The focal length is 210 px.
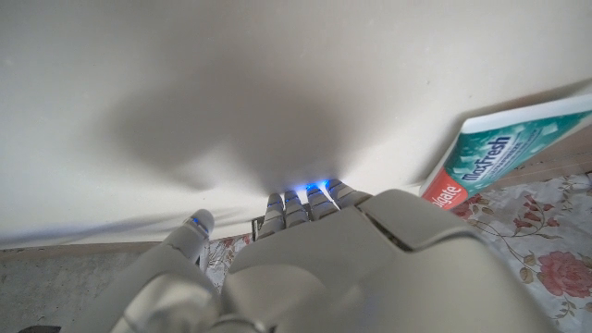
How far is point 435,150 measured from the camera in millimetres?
152

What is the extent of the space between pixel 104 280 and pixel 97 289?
0.089 feet

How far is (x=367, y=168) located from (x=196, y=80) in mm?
141

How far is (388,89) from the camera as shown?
76 millimetres

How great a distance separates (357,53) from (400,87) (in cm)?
2.8

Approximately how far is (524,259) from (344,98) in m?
0.650

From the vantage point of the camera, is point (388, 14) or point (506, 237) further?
point (506, 237)

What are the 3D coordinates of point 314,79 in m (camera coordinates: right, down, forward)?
(0.007, -0.027, 0.065)

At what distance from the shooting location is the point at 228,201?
205 mm

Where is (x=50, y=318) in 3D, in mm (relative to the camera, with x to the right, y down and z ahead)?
(-691, 389, 595)

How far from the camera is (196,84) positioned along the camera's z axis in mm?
61

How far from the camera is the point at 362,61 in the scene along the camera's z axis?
2.42 inches

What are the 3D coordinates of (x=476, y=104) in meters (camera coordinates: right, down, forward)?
(0.087, -0.029, 0.097)

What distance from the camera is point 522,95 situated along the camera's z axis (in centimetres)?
9.5

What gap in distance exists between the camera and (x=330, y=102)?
0.078 m

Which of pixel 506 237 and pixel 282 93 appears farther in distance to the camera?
pixel 506 237

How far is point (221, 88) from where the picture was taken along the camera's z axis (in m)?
0.063

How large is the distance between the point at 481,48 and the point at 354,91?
0.126 ft

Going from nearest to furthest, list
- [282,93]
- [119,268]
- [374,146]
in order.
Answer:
[282,93]
[374,146]
[119,268]

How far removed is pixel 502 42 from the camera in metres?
0.063

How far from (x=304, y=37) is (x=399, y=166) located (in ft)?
0.511

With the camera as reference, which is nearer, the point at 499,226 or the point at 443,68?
the point at 443,68

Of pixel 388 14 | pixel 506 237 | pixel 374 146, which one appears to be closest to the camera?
pixel 388 14
